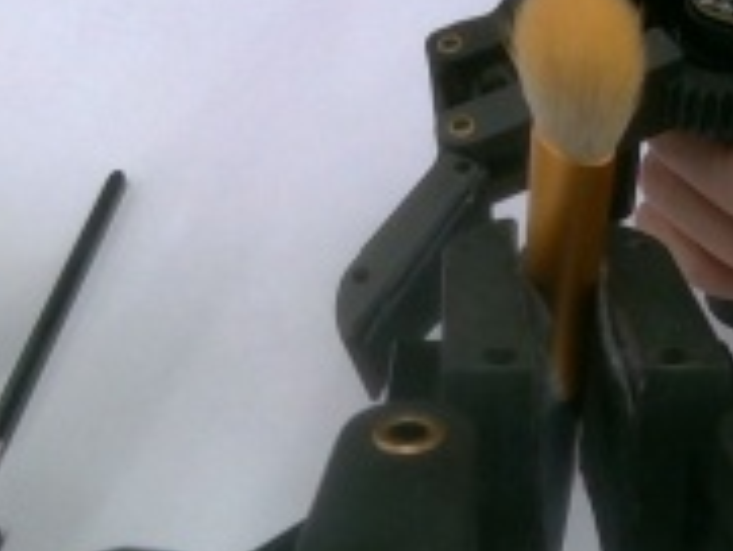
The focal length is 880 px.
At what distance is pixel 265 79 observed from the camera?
389 millimetres

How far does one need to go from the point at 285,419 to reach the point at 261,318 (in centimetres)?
4.0

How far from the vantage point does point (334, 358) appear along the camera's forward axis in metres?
0.292

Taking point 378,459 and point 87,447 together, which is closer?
point 378,459

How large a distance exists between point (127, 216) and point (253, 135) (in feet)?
0.216

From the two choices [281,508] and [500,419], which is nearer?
[500,419]

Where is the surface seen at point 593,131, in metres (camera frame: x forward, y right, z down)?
(0.079, 0.021, -0.013)

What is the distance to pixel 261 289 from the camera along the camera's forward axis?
309mm

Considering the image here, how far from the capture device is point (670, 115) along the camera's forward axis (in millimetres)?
162

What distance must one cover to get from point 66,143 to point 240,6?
4.89 inches

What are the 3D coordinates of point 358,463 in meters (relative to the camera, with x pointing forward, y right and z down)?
(0.068, 0.000, 0.014)

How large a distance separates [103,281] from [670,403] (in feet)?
0.839

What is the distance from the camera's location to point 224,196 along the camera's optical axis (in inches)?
13.27

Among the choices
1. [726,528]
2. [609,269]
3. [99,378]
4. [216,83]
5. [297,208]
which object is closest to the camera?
[726,528]

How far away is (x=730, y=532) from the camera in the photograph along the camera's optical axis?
0.066m

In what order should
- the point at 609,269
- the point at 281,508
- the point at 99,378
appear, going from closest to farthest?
the point at 609,269, the point at 281,508, the point at 99,378

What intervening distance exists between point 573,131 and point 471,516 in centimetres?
3.7

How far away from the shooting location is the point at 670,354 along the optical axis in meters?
0.075

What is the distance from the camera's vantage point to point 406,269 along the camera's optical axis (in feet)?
0.505

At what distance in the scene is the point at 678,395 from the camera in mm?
73

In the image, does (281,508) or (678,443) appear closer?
(678,443)

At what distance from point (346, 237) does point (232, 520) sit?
0.118 meters

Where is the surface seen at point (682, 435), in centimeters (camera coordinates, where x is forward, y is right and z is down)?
(7.4, 2.7, 1.4)
